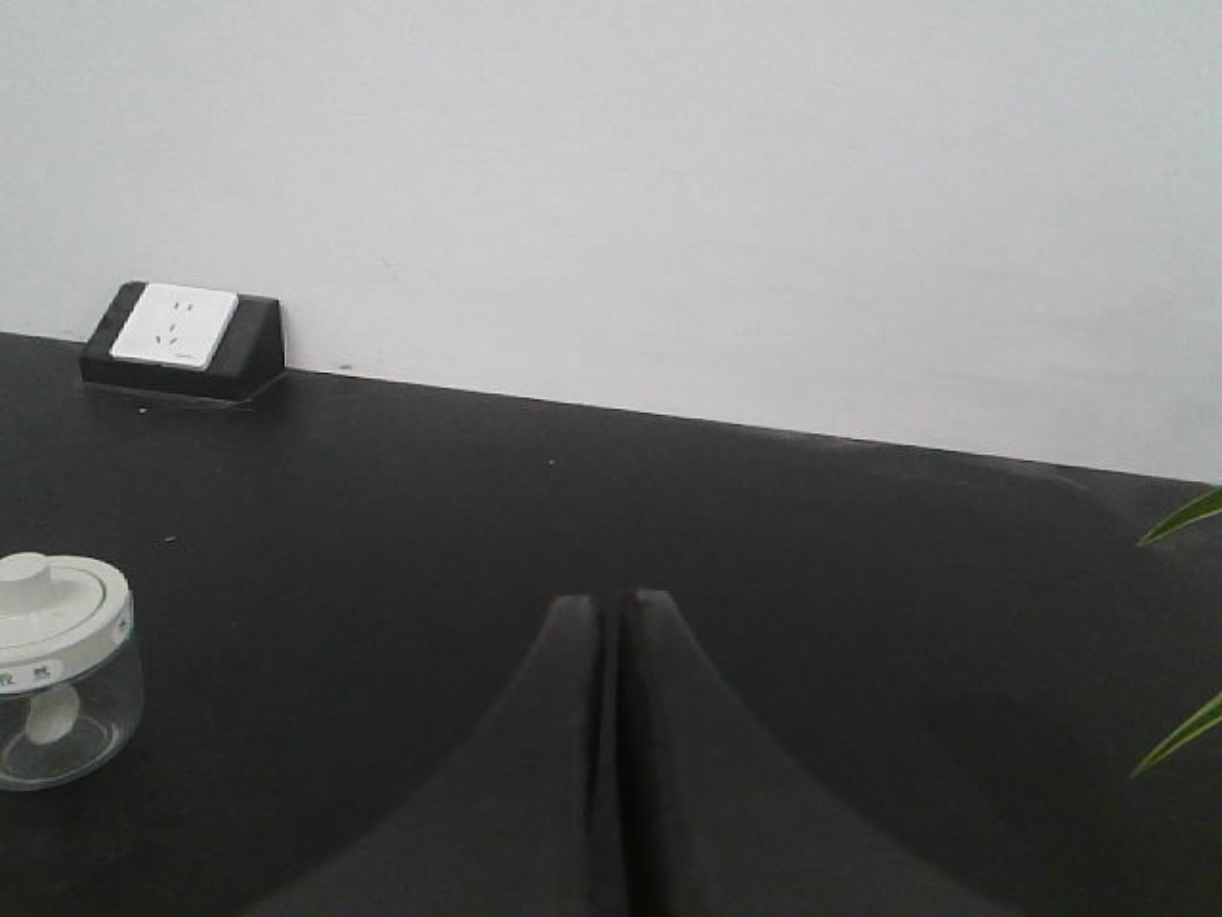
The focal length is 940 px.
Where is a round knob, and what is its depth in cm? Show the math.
Location: (27, 587)
Endpoints: (27, 553), (27, 612)
Size in pixels = 612 - 553 = 59 px
Actual size ≈ 2.8 cm
Distance = focal length * actual size / size in pixels = 940 * 2.8 / 59 = 44.6 cm
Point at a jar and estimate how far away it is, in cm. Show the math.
Location: (69, 654)
Endpoints: (71, 556), (71, 778)
Size in pixels = 778 - 556 = 222 px
Actual size ≈ 9.9 cm
Distance = focal length * actual size / size in pixels = 940 * 9.9 / 222 = 41.9 cm
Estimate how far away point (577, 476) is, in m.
0.75
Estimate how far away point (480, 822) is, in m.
0.07
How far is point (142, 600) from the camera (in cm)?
55.5
